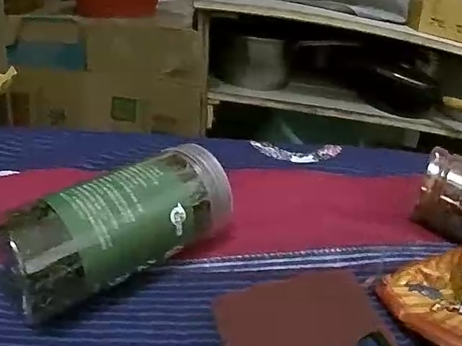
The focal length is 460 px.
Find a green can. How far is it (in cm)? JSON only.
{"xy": [80, 240], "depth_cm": 20.9}
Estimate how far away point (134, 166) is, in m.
0.25
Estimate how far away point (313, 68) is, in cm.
101.3
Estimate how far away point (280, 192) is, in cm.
31.8
